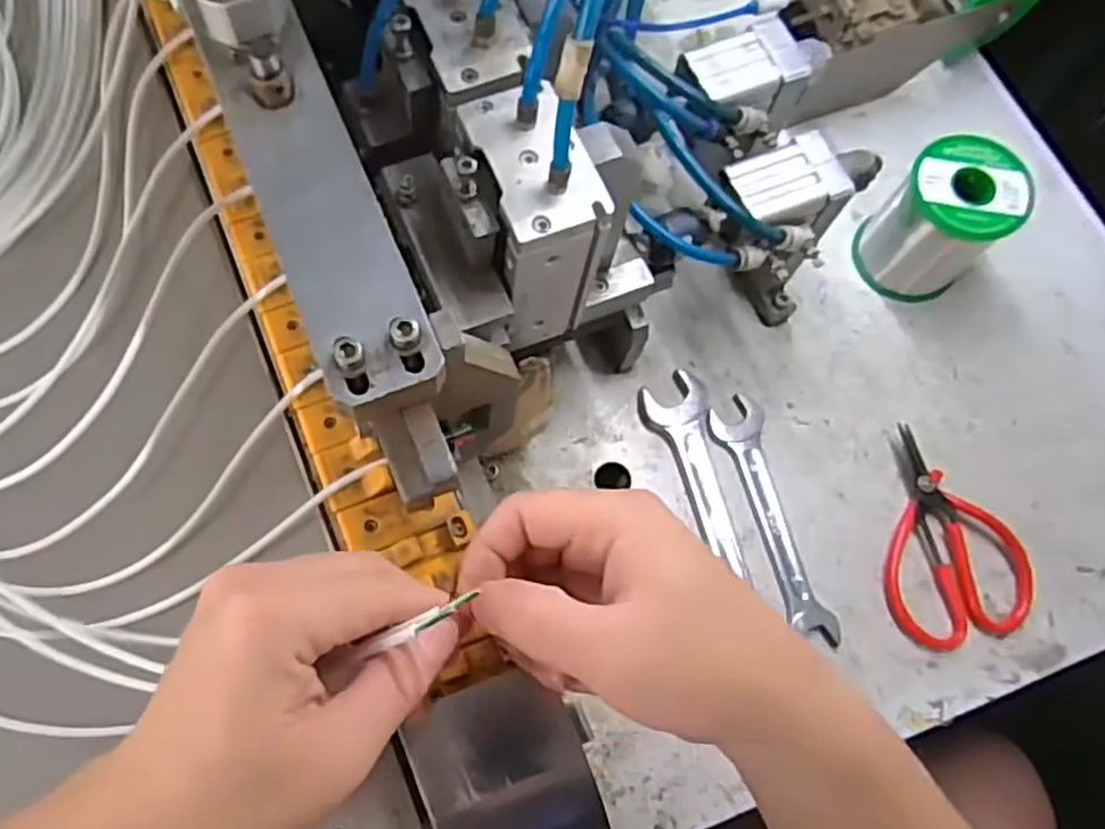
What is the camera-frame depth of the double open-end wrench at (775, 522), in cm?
45.1
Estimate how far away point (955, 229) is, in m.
0.440
